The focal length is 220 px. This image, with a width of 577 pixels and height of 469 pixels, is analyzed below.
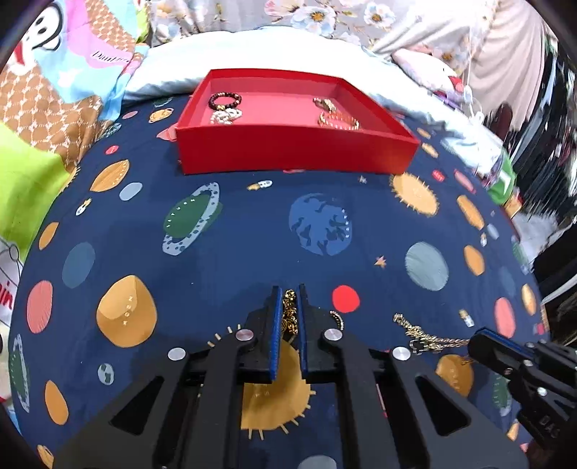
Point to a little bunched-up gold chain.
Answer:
[289,307]

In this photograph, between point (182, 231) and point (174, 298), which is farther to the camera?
point (182, 231)

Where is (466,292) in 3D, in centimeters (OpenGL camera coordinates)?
(16.6, -5.4, -15.2)

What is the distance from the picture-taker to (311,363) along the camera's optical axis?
2.58 inches

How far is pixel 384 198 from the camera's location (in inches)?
7.95

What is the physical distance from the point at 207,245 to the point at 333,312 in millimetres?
94

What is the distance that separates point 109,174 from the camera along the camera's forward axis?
0.17 meters

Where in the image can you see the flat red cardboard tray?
(296, 152)

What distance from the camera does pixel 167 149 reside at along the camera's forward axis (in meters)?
0.20

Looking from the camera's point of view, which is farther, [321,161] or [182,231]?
[321,161]

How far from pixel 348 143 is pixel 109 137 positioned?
323mm

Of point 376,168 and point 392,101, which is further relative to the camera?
point 392,101

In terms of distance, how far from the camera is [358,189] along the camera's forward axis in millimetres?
202

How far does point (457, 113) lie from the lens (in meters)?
0.59

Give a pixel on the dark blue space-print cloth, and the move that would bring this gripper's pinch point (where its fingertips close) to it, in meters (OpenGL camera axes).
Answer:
(252, 231), offset (-0.026, 0.037, -0.027)

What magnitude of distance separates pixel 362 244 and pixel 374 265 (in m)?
0.02

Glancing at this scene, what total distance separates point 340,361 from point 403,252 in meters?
0.13

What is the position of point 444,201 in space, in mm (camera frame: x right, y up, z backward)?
(192, 41, -224)

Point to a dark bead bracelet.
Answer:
(225,101)

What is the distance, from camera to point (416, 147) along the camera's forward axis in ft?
0.65

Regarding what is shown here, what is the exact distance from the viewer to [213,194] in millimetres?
172
